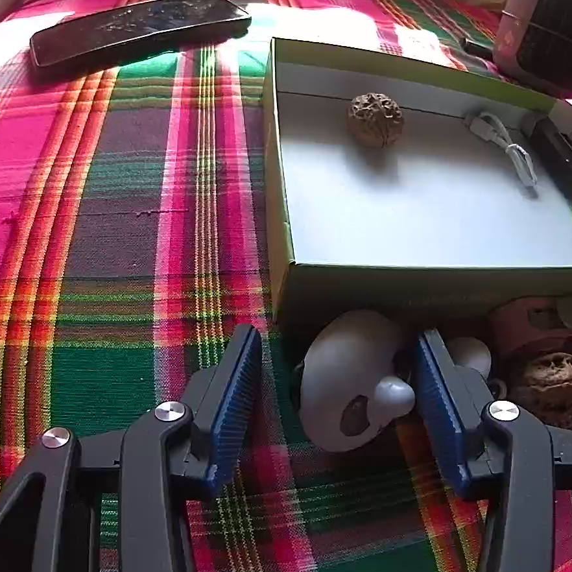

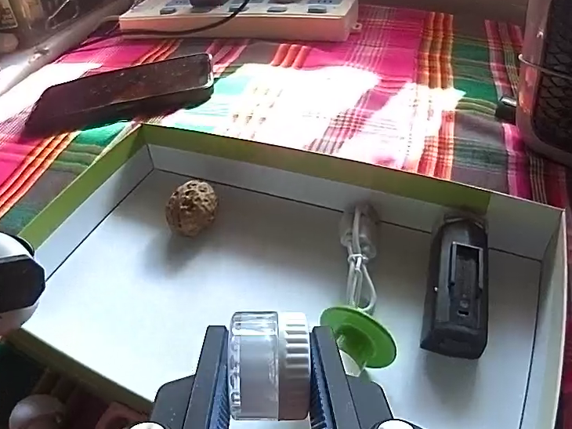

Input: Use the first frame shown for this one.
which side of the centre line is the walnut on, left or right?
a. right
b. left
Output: a.
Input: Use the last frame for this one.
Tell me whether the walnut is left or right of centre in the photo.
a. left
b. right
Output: a.
